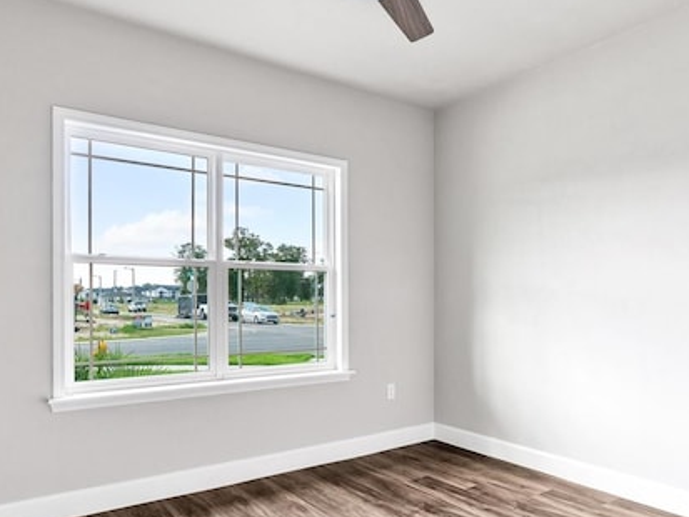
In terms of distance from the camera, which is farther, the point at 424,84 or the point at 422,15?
the point at 424,84

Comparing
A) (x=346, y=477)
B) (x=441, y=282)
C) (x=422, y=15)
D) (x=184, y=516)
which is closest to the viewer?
(x=422, y=15)

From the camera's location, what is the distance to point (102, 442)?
2.96 meters

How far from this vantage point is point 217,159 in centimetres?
352

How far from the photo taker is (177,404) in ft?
10.6

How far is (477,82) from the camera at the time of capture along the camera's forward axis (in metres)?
4.08

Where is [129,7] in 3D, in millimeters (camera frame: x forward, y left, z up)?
(2955, 1142, 1329)

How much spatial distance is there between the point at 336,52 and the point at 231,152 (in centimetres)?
91

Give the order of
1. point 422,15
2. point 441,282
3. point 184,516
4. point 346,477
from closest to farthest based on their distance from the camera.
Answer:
1. point 422,15
2. point 184,516
3. point 346,477
4. point 441,282

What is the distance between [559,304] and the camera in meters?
3.68

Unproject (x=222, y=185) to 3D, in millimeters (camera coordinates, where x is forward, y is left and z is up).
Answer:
(3540, 771, 457)

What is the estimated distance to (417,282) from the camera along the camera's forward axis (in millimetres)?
4494

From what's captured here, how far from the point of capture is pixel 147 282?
3.27 meters

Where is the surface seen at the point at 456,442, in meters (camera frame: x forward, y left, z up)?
(4.33, -0.84, -1.40)

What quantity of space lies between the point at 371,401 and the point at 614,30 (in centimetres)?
286

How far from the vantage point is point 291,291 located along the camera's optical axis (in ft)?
12.8

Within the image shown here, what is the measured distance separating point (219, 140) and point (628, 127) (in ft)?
7.94

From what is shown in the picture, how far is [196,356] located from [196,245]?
2.21ft

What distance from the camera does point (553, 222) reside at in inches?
147

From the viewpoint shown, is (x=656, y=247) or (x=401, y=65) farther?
(x=401, y=65)

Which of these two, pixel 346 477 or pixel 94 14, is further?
pixel 346 477

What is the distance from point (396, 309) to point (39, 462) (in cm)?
256

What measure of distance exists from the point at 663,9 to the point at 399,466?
314 centimetres
